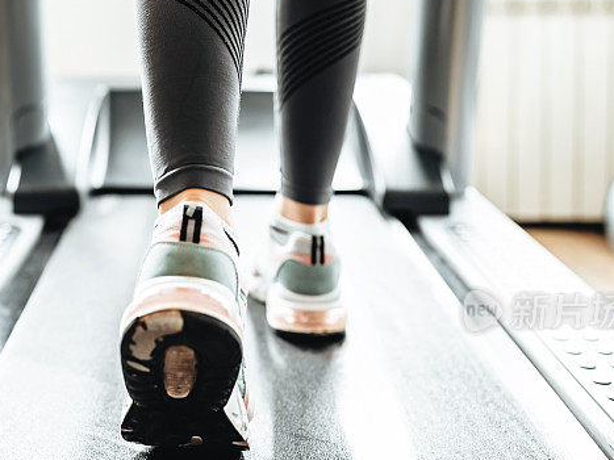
<question>Which is the more distant of pixel (606, 401) and the athletic sneaker located at (186, 337)?
A: pixel (606, 401)
B: the athletic sneaker located at (186, 337)</question>
<answer>A</answer>
<question>distance from camera to pixel (609, 391)?
A: 175.4 cm
B: 257.5 cm
C: 119.4 cm</question>
<answer>C</answer>
<question>How far is the shoe sole located at (180, 377) located from pixel (330, 101)?
A: 35.4 cm
B: 16.9 cm</question>
<answer>A</answer>
<question>Check whether the distance from the camera to the shoe sole located at (180, 377) is below 200 cm.
A: Yes
B: No</question>
<answer>A</answer>
<question>Not the pixel distance, the real one: how far is the athletic sneaker located at (186, 337) from pixel (149, 459)?
A: 5.8 cm
B: 19.9 cm
C: 10.8 cm</question>
<answer>B</answer>
<question>Could you estimate how far pixel (330, 101) is from the camera?
A: 166.5 cm
B: 238.2 cm
C: 116.4 cm</question>
<answer>C</answer>
<question>Tell me the distance between the camera and pixel (149, 459).
A: 205.2 cm
B: 397.6 cm
C: 54.7 cm
D: 105.9 cm</question>
<answer>D</answer>
